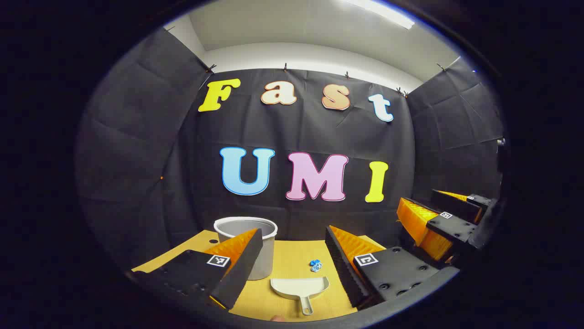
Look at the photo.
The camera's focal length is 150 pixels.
Q: Where along the depth axis is the spot at (219,119), counting from the camera?
A: 75.7 centimetres
Q: Can you tell if the spot at (365,76) is closer to the camera than the yellow wooden desktop near (292,265)? (Y/N)
A: N
Q: Give me the range from the camera to the spot at (296,246).
A: 72.6 centimetres
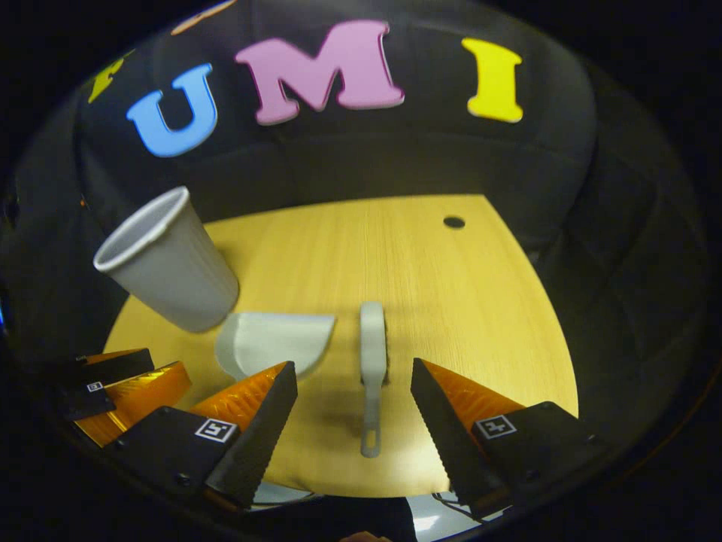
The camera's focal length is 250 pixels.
Q: Where along the depth axis is the spot at (245,429), counting from the camera?
A: 6.6 centimetres
Q: Can you tell if the spot at (350,99) is closer to the camera than the spot at (525,411)? (Y/N)
A: N
Q: Give me the range from the camera to the spot at (417,128).
A: 35.9 centimetres
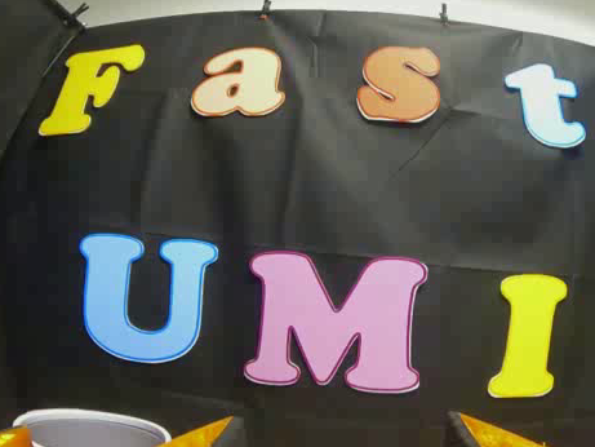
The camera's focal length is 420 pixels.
Q: Where along the depth axis is the spot at (272,314), counting from the camera?
A: 81.5 centimetres
Q: Give me the range from the camera to the spot at (494,407).
A: 70.9 centimetres
